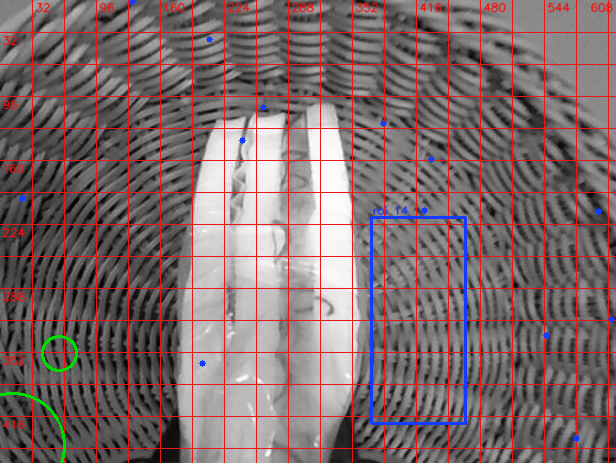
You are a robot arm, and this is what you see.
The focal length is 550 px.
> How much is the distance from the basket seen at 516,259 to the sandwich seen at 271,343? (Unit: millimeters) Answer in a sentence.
Measured in 3D, the distance from the basket seen at 516,259 to the sandwich seen at 271,343 is 138 millimeters.
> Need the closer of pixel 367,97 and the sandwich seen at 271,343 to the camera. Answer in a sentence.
Measured from the camera, the closer of pixel 367,97 and the sandwich seen at 271,343 is the sandwich seen at 271,343.
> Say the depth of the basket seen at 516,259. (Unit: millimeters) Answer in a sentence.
The basket seen at 516,259 appears at a camera distance of 235 millimeters.
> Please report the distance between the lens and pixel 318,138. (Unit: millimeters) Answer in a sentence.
The distance from the camera to pixel 318,138 comes out to 173 millimeters.
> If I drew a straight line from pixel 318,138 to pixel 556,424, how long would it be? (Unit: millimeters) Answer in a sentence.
The actual distance between pixel 318,138 and pixel 556,424 is close to 154 millimeters.
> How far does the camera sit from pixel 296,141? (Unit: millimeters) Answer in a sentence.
Relative to the camera, pixel 296,141 sits at a depth of 172 millimeters.
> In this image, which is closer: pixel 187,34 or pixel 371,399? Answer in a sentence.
Between pixel 371,399 and pixel 187,34, the nearer to the camera turns out to be pixel 187,34.
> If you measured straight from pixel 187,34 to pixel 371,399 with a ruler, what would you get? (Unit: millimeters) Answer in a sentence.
The straight-line distance between pixel 187,34 and pixel 371,399 is 164 millimeters.
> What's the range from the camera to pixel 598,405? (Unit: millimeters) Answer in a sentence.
Relative to the camera, pixel 598,405 sits at a depth of 209 millimeters.
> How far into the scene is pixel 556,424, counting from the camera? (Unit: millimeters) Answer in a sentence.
Seen from the camera, pixel 556,424 lies at a depth of 222 millimeters.
